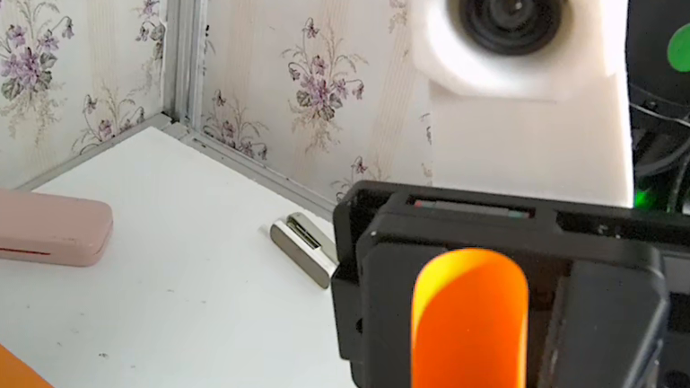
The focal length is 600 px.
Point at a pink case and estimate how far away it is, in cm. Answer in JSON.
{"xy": [13, 224], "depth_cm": 60.7}
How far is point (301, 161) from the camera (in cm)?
89.9
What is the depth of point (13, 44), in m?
0.639
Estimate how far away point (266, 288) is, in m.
0.675
